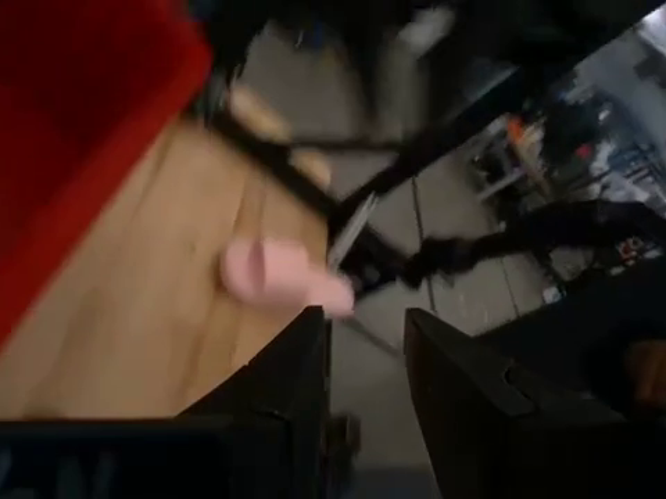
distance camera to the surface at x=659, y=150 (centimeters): 517.2
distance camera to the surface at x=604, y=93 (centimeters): 513.9
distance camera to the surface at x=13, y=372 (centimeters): 36.8
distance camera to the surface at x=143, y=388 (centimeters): 44.8
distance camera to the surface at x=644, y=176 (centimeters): 528.3
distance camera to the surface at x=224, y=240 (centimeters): 64.6
